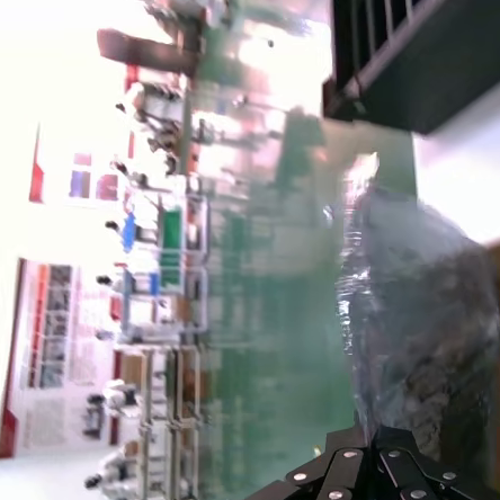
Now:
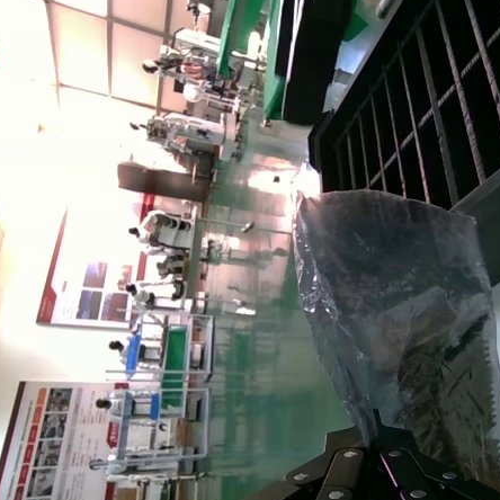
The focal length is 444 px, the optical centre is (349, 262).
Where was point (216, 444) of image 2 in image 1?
[215, 320]
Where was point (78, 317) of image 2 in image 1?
[70, 196]
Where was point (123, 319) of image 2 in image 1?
[116, 198]
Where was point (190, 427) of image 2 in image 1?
[190, 305]
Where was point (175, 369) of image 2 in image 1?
[171, 249]
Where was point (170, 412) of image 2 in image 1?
[169, 290]
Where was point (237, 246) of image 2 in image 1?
[229, 126]
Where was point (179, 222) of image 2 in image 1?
[167, 92]
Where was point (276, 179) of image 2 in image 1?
[270, 44]
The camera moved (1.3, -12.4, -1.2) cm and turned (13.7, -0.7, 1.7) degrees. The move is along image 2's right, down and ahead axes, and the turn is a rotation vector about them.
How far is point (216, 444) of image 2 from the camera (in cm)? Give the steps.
In image 1: (215, 320)
Lens distortion: small
Without the rotation = (215, 320) rotated by (-13.7, 0.7, -1.7) degrees = (216, 437)
Shift in y = 437 − 444 = -7 px, too small to triangulate
Depth ≈ 559.7 cm
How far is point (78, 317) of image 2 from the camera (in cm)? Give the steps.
In image 1: (70, 196)
Lens distortion: small
Without the rotation = (70, 196) rotated by (-13.7, 0.7, -1.7) degrees = (79, 311)
Shift in y = 311 − 317 = -6 px, too small to triangulate
Depth ≈ 691.7 cm
